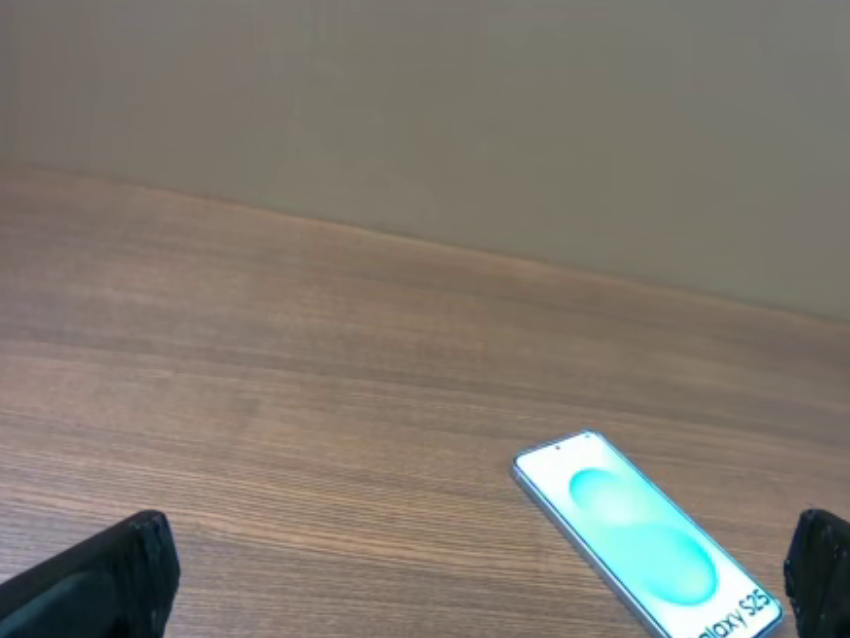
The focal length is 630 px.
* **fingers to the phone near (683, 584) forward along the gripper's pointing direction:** 15 centimeters
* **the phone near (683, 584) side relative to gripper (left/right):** right
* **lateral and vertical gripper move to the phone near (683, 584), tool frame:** right: 10 centimeters and down: 18 centimeters
